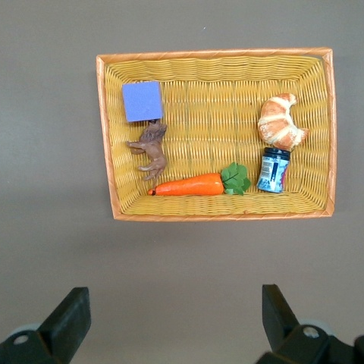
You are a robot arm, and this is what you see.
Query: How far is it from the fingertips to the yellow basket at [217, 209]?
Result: Looks like 370mm.
